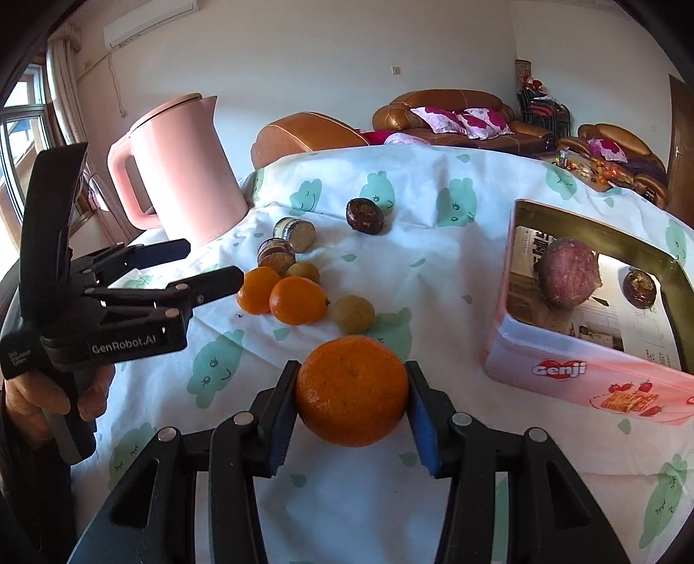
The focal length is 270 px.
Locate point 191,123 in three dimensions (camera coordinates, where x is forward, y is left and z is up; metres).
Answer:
(0.244, 0.207, 0.229)

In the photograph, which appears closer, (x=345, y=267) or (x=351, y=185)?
(x=345, y=267)

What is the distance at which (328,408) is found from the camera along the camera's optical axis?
0.089 meters

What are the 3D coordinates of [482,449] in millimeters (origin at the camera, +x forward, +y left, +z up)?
(60, -37, -43)

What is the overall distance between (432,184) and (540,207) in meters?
0.113

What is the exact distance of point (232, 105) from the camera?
1.552 m

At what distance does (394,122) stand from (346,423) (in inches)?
99.29

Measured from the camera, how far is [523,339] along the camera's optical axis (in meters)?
0.104

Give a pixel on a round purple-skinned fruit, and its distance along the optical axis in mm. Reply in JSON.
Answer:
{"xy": [569, 272], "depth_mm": 127}

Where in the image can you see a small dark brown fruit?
[639, 287]

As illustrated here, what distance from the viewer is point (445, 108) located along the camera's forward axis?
204.8 cm

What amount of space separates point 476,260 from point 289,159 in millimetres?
298

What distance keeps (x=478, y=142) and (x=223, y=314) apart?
92.88 inches

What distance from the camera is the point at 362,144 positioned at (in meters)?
1.034

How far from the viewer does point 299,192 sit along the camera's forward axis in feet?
1.065

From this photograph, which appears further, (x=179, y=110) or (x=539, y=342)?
(x=179, y=110)

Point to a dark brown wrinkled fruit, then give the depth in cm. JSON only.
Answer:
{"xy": [365, 216], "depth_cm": 25.3}

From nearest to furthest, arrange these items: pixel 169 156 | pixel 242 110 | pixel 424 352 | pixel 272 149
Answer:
pixel 424 352, pixel 169 156, pixel 272 149, pixel 242 110

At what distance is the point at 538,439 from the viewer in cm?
5.9

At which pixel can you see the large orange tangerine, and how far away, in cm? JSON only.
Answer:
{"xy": [351, 391], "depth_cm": 9.1}

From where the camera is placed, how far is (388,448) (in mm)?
116
